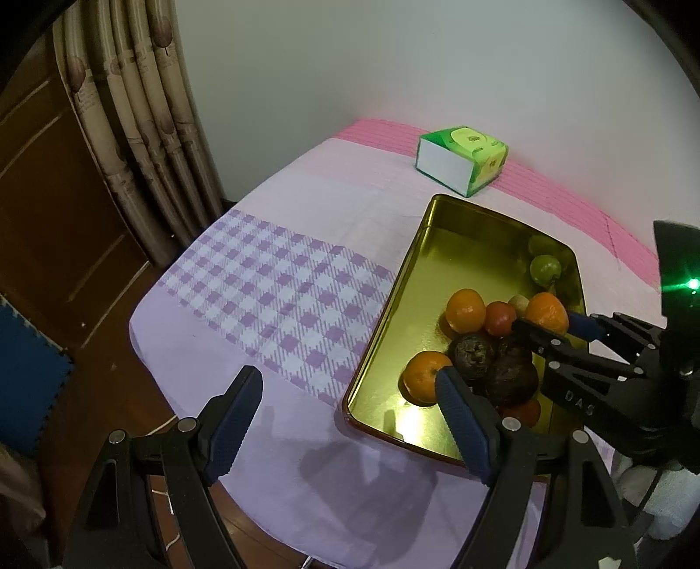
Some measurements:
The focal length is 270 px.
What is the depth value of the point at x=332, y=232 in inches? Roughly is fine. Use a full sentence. The range from the camera to the point at x=332, y=232 is 11 inches.
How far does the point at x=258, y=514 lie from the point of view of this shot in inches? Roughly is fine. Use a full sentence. The point at x=258, y=514 sits 5 inches from the camera.
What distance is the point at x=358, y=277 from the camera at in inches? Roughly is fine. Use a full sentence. The camera is separated from the point at x=358, y=277 by 10 inches.
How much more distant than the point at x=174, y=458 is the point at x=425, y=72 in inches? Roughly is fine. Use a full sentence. The point at x=425, y=72 is more remote from the camera than the point at x=174, y=458 by 12 inches.
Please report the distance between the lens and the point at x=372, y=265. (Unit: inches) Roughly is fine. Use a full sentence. The point at x=372, y=265 has a depth from the camera of 10 inches.
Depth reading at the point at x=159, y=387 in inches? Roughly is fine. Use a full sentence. In camera coordinates, the point at x=159, y=387 has a depth of 8 inches.
